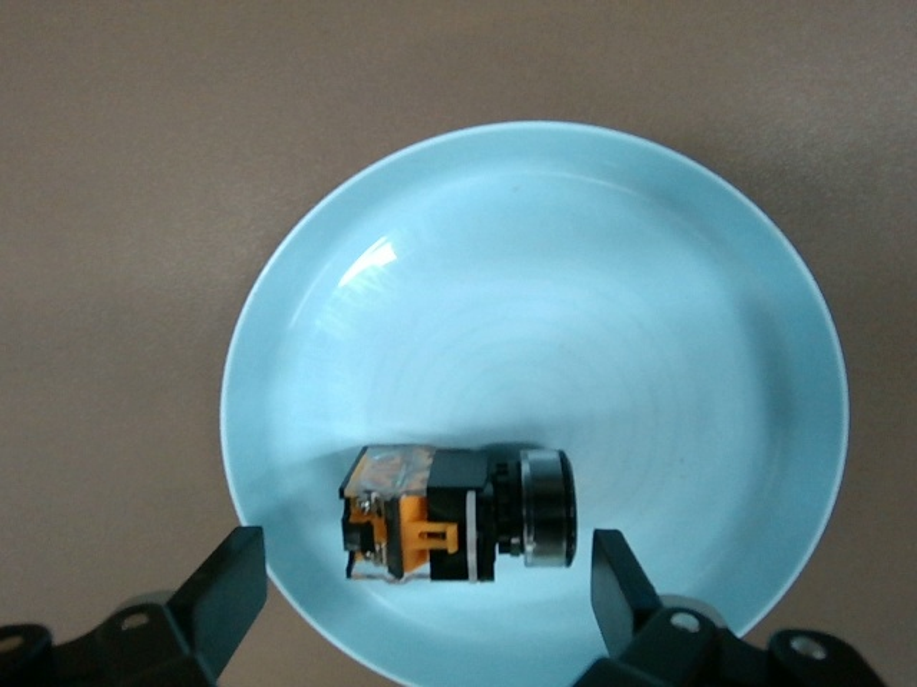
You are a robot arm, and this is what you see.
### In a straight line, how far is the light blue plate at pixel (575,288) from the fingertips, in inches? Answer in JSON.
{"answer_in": 3.6}

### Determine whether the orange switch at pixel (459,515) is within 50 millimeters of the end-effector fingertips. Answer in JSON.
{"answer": true}

